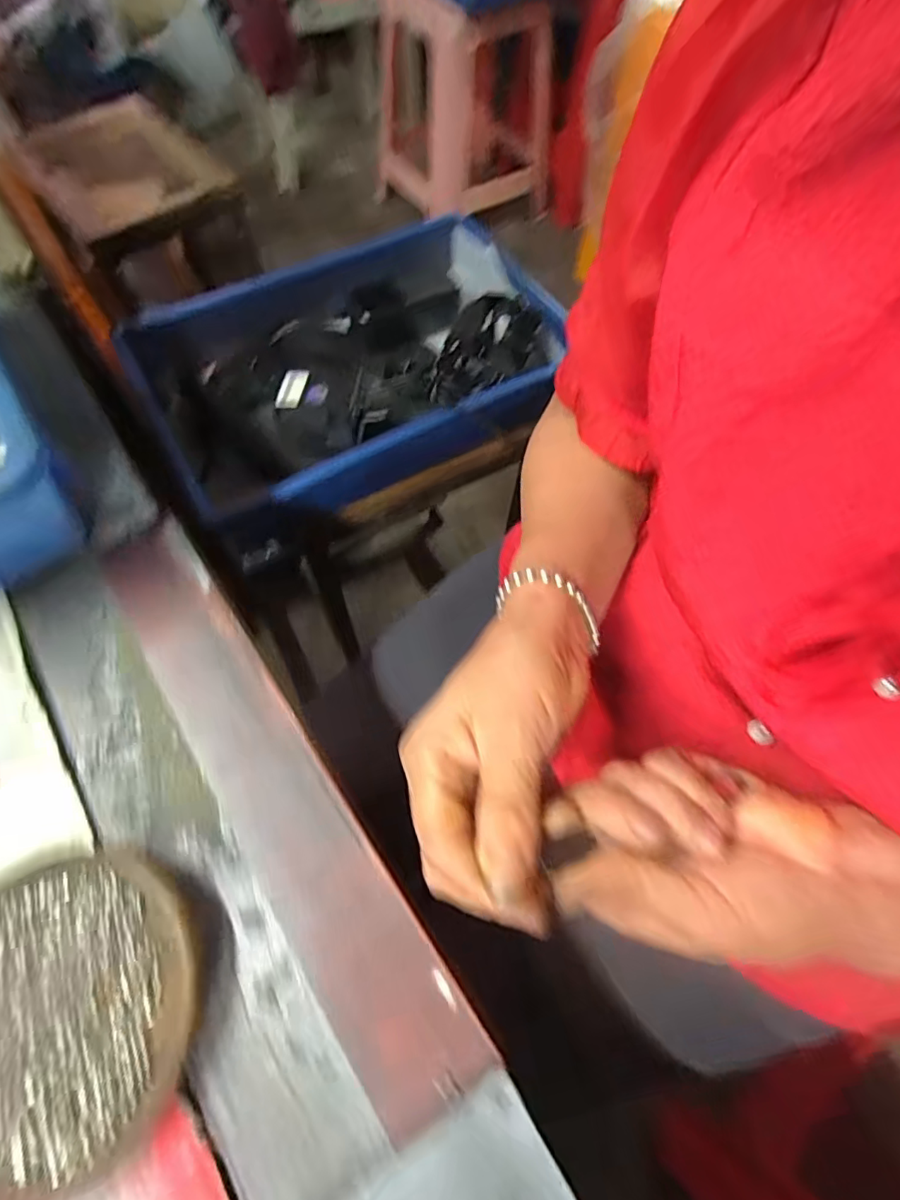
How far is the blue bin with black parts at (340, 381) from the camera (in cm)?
57.9
